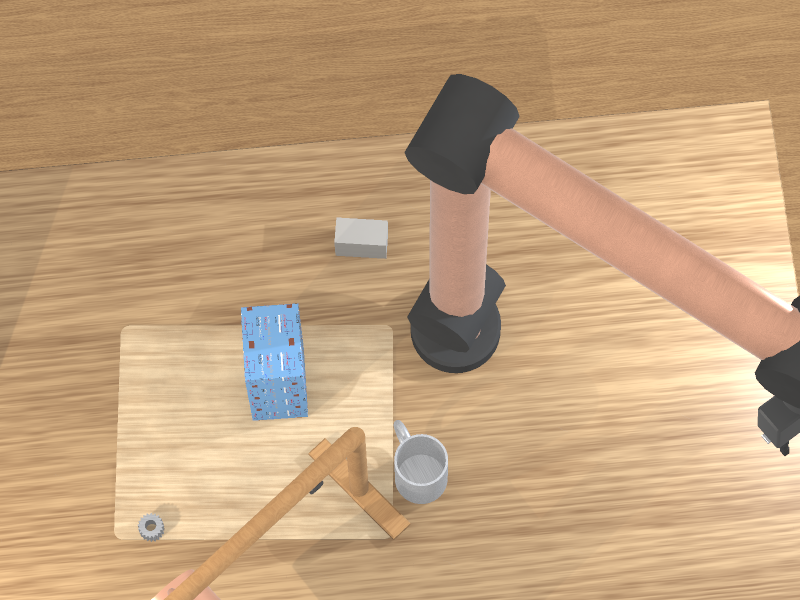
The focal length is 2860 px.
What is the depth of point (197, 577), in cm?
341.2
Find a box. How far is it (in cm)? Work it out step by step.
Position in the image: (274, 361)
Edge pixels: (244, 364), (304, 359)
Apparent size = √((304 − 244)² + (364 − 359)²) = 60 px
True size ≈ 7.5 cm
Depth = focal length × true size / apparent size = 2860 × 7.5 / 60 = 357.5 cm
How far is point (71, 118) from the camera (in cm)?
484.6
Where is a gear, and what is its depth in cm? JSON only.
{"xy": [147, 522], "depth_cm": 368.6}
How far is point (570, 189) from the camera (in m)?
3.126
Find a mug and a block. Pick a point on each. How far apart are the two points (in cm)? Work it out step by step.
Mug: pixel (419, 466), depth ≈ 372.1 cm
Block: pixel (361, 238), depth ≈ 377.5 cm
Difference across the image ≈ 30.7 cm
Depth difference = 377.5 − 372.1 = 5.4 cm
Straight-line distance = √(difference across the image² + depth difference²) = √(30.7² + 5.4²) = 31.2 cm
